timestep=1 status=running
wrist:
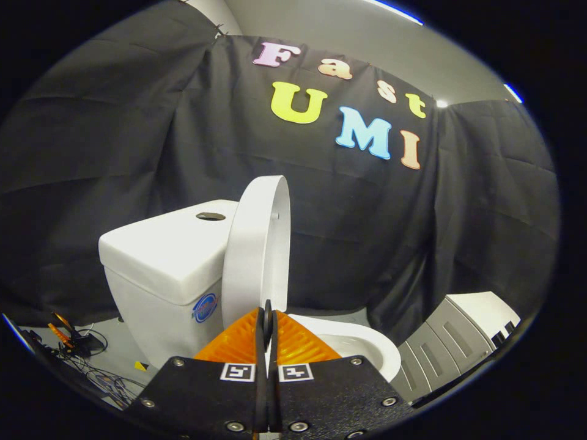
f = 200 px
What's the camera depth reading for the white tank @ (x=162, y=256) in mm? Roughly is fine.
149
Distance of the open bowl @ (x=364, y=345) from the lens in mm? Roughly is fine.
451
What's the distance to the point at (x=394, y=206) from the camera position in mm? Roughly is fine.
1085
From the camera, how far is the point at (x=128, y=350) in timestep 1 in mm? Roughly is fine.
444
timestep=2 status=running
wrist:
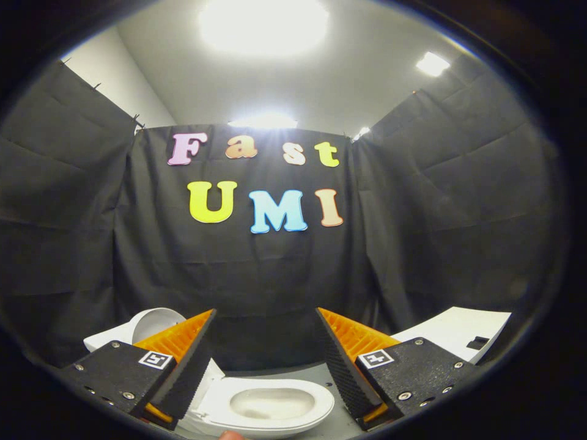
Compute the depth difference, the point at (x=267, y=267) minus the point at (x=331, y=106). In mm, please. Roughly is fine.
-1720
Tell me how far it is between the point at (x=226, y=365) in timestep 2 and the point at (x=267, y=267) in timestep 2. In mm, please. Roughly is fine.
814
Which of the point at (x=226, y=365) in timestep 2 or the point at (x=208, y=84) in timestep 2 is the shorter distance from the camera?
point at (x=226, y=365) in timestep 2
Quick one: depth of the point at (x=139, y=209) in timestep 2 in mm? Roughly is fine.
996
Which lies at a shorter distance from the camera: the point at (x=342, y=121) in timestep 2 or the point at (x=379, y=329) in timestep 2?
point at (x=379, y=329) in timestep 2
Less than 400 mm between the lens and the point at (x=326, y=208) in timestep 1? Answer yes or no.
no
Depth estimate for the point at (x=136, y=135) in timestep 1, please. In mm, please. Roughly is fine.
634
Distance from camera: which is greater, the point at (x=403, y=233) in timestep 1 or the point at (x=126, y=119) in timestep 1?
point at (x=403, y=233) in timestep 1
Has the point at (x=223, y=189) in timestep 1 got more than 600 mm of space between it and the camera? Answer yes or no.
yes
